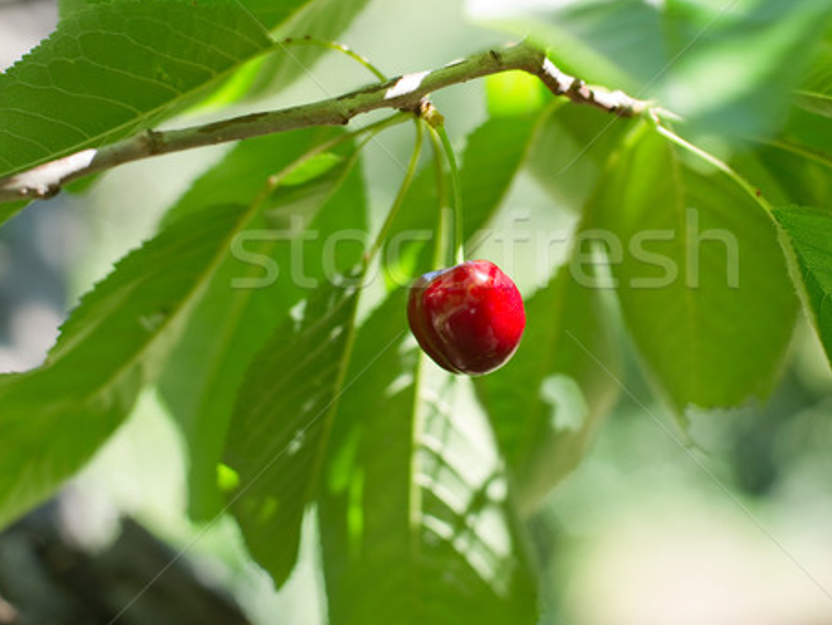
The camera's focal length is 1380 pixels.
Let me know whether the ripe red cherry located at (x=466, y=317) exceeds 54 mm in width.
nope
Need depth of the ripe red cherry located at (x=466, y=317) from the camera. (Unit: millimeters) Just the number.
264
